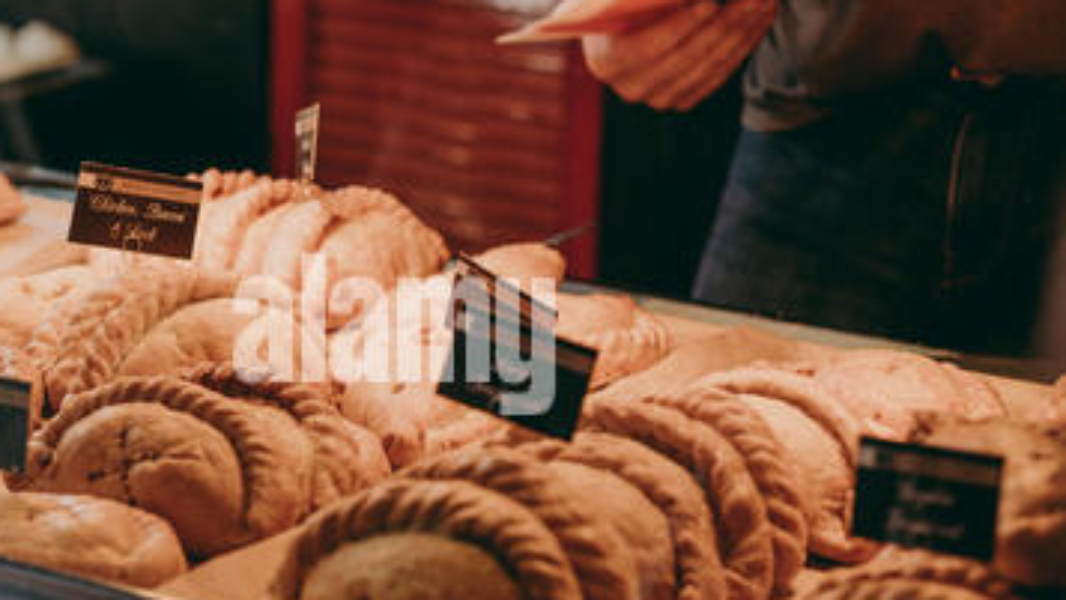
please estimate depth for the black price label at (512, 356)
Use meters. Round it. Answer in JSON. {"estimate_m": 1.30}
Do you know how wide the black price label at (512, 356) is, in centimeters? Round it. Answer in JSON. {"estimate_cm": 7}
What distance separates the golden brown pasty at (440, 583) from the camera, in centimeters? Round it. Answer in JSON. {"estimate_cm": 119}
